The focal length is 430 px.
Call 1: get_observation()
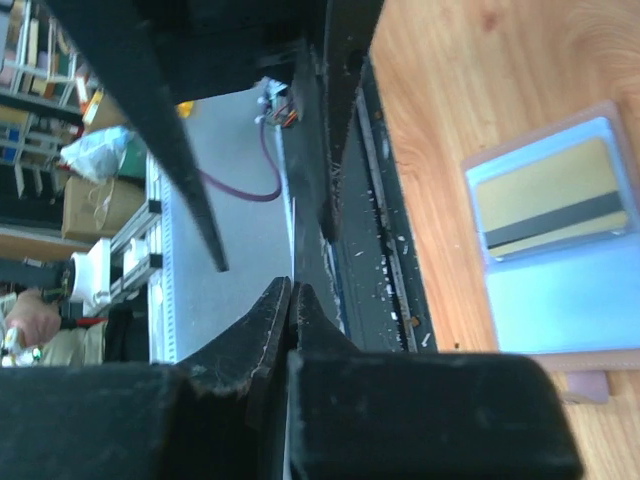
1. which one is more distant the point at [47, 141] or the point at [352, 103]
the point at [47, 141]
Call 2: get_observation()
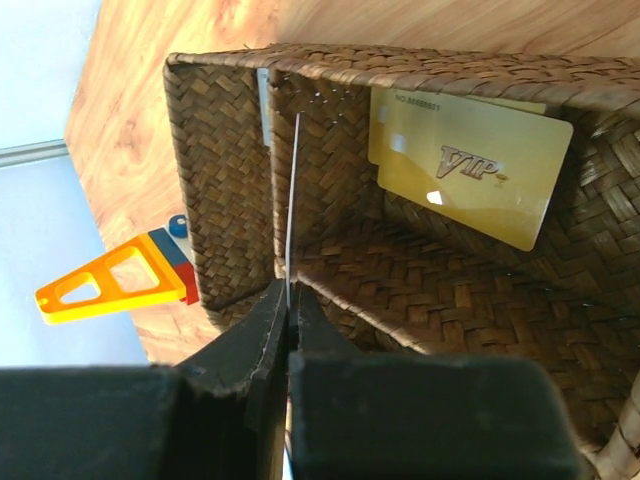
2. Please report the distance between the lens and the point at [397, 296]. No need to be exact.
about 7 inches
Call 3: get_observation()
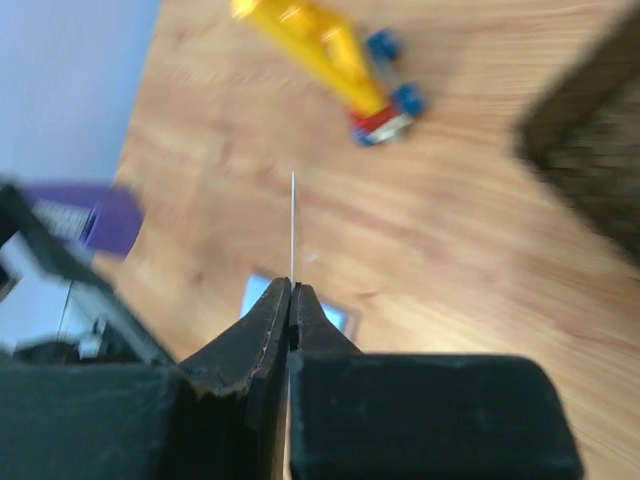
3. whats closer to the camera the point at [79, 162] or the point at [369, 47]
the point at [369, 47]
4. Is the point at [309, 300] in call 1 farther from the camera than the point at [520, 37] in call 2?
no
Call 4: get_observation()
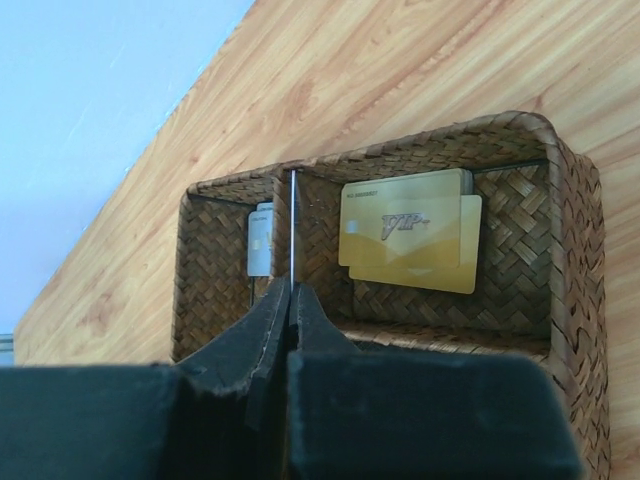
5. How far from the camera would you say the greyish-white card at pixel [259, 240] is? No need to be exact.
about 14 inches
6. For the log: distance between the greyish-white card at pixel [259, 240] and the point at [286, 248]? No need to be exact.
about 4 inches
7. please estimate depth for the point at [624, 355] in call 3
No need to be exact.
about 10 inches
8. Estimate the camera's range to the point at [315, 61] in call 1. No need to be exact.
about 5 inches
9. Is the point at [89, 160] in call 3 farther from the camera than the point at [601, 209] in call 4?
yes
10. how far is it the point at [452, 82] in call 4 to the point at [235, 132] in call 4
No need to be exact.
about 9 inches
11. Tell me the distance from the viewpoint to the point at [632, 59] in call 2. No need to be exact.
about 6 inches
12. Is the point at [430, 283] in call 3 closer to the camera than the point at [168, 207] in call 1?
yes
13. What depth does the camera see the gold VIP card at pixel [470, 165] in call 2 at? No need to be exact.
about 7 inches
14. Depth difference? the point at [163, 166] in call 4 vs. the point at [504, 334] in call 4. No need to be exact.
about 11 inches
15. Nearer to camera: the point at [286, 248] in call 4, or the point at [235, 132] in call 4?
the point at [286, 248] in call 4
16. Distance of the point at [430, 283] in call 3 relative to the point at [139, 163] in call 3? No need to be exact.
about 22 inches
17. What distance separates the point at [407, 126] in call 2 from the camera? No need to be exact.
about 8 inches
